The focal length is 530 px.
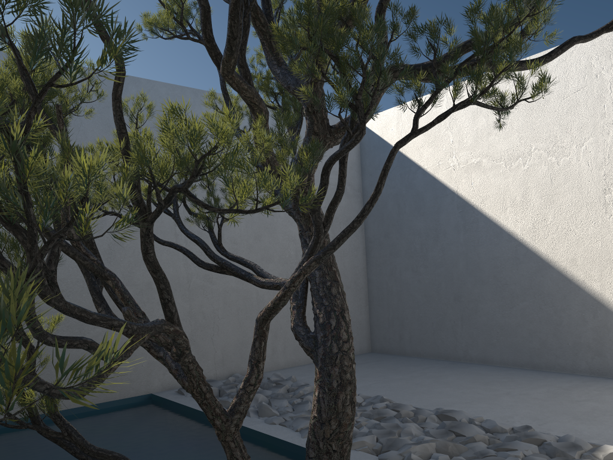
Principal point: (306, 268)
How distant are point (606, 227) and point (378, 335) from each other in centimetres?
273

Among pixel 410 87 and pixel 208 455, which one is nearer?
pixel 410 87

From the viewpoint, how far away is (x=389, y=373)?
4893 millimetres

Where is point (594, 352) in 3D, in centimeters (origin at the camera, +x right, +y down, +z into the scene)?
(234, 68, 430)

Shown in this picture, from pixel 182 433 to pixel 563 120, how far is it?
388cm

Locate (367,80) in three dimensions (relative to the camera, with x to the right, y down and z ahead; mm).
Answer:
(155, -480, 1352)

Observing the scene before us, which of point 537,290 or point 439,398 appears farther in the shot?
point 537,290

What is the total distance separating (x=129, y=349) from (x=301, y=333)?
1003 millimetres

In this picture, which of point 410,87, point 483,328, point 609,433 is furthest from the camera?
point 483,328

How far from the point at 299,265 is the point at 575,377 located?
3633mm

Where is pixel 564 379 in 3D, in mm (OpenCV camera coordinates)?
(2068, 890, 4249)

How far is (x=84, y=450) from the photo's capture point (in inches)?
62.3

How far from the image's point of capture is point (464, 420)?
10.5 feet

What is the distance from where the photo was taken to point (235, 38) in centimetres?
143

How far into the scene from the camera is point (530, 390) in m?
3.93

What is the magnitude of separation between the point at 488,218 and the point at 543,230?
56 cm

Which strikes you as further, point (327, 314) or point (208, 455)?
point (208, 455)

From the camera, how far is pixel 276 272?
5.46m

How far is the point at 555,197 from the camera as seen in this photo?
4.50 meters

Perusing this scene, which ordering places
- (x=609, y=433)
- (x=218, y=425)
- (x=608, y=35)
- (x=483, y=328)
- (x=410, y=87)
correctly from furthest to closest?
(x=483, y=328), (x=608, y=35), (x=609, y=433), (x=218, y=425), (x=410, y=87)

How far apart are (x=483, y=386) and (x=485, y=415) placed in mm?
842

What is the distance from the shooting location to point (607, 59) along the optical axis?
13.6 ft

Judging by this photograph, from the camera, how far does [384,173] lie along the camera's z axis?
1.44 metres
